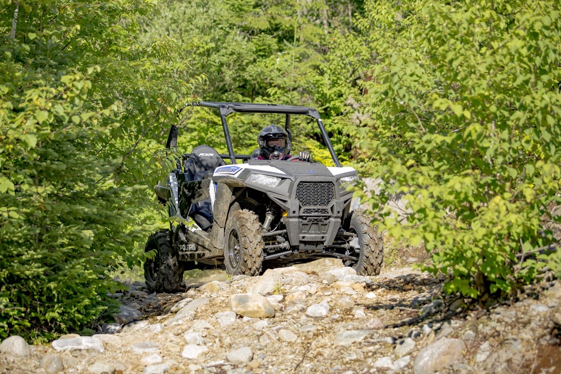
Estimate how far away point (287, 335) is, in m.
12.094
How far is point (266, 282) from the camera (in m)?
15.055
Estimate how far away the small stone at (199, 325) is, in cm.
1304.7
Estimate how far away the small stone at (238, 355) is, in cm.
1154.7
